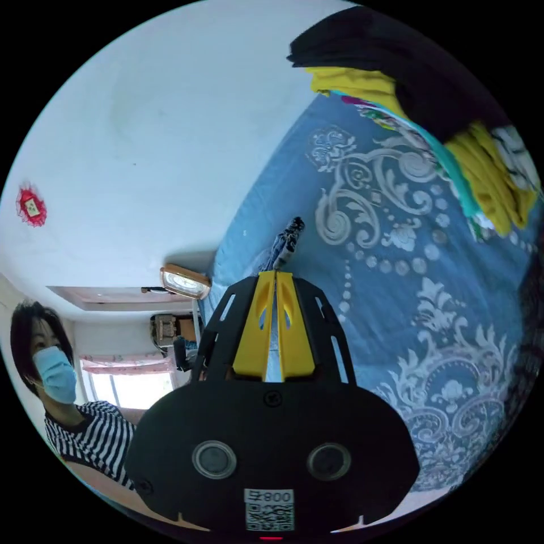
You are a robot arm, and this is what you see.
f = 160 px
[request] How far from the camera would you say point (x=347, y=300) is?
[A] 111 mm
[B] 236 mm
[reply] B
[request] How far from the camera would you say point (x=168, y=288) is?
[A] 1070 mm
[B] 1755 mm
[reply] A
[request] How far from the camera would you say point (x=167, y=301) is?
[A] 3707 mm
[B] 1929 mm
[C] 1004 mm
[reply] B
